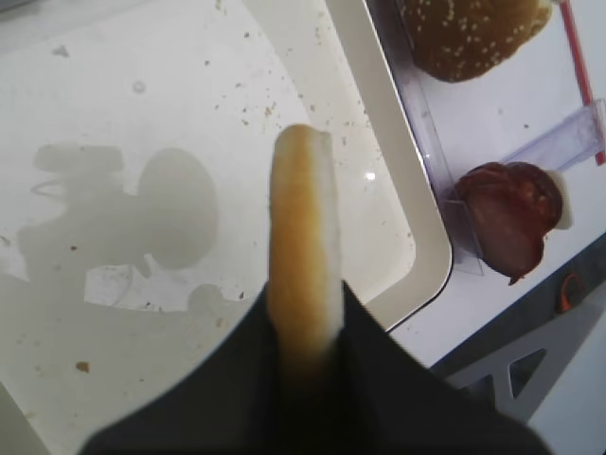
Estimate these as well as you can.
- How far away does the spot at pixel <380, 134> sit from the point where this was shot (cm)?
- The depth is 28.3cm.
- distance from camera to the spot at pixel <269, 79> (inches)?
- Somewhere near 10.0in.
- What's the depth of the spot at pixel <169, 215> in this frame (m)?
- The depth is 0.239m.
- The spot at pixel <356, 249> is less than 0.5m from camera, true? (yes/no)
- Yes
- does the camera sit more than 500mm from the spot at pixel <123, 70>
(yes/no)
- No
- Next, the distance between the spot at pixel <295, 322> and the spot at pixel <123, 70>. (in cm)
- They're about 18.1cm apart.
